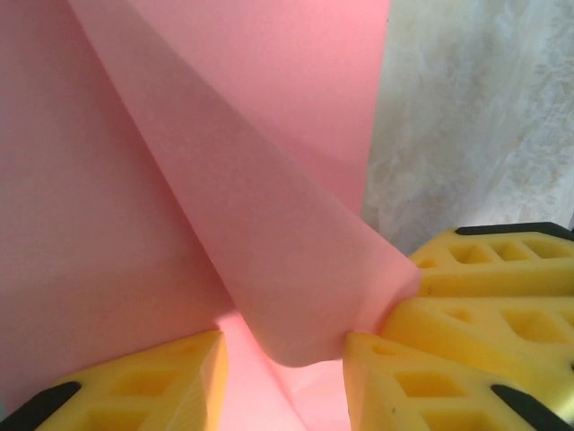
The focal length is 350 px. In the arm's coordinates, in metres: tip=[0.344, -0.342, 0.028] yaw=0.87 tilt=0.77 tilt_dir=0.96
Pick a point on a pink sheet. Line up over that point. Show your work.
Pink sheet: pixel (104, 255)
Where the gripper would land: (284, 347)
Error right in the image ~ -0.036 m
Error up in the image ~ 0.036 m
Image right, in the arm's axes = (cos(yaw), sin(yaw)) = (cos(0.87), sin(0.87)) = (0.645, 0.764)
Image up, in the arm's axes = (-sin(yaw), cos(yaw)) = (-0.764, 0.645)
Move = error right * image right + error up * image up = -0.036 * (0.645, 0.764) + 0.036 * (-0.764, 0.645) = (-0.051, -0.004) m
Goal = tip + move = (0.344, -0.342) + (-0.051, -0.004) = (0.293, -0.346) m
Length of the move = sqrt((-0.051)**2 + (-0.004)**2) = 0.051 m
Lined up already (within 0.02 m)? 0.051 >= 0.02, so no
